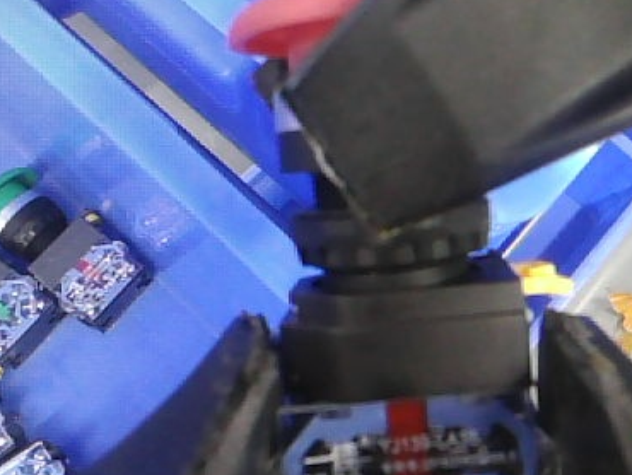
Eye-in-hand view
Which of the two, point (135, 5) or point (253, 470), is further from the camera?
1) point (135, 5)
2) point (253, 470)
1
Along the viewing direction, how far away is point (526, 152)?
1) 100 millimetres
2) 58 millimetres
1
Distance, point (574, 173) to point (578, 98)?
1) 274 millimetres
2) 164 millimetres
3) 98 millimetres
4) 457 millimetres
2
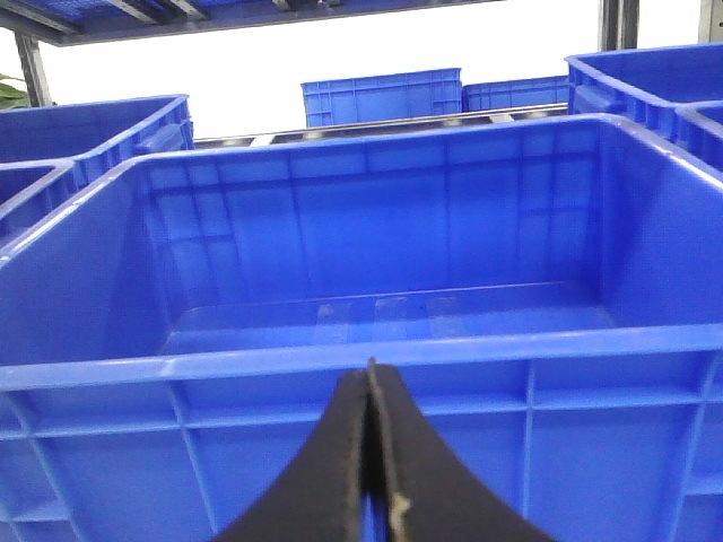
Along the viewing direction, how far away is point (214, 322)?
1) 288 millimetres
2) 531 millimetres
2
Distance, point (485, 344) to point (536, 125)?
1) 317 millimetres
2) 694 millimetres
1
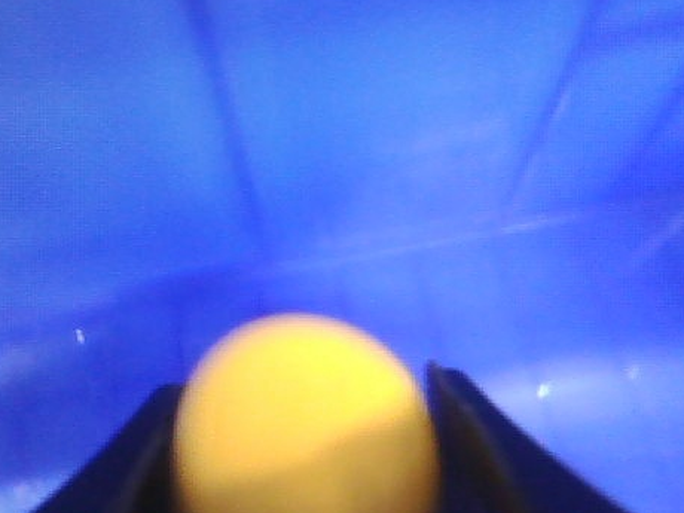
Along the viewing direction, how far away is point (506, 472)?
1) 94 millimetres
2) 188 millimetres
1
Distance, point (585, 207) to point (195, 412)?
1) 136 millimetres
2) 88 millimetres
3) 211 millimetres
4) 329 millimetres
1
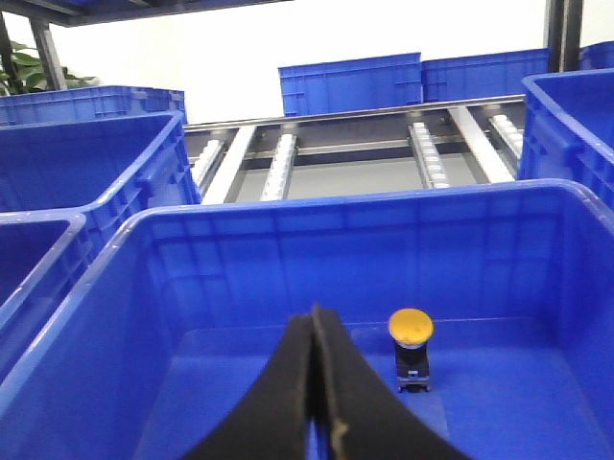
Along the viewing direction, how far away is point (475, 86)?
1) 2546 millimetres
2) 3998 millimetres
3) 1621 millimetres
3
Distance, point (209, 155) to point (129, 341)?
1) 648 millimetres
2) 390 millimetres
1
